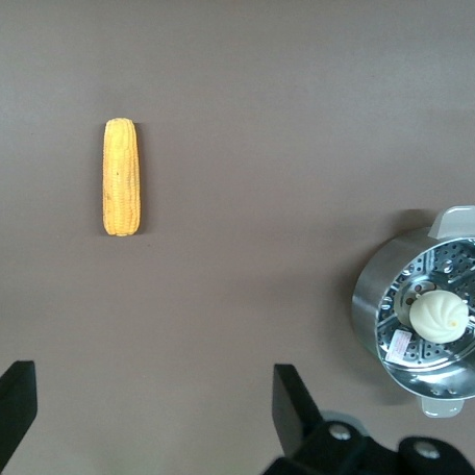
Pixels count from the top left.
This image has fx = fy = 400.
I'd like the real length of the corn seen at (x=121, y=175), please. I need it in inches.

6.1 in

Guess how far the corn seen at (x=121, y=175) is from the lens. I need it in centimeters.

52.2 cm

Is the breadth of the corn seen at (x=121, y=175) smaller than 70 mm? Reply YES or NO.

YES

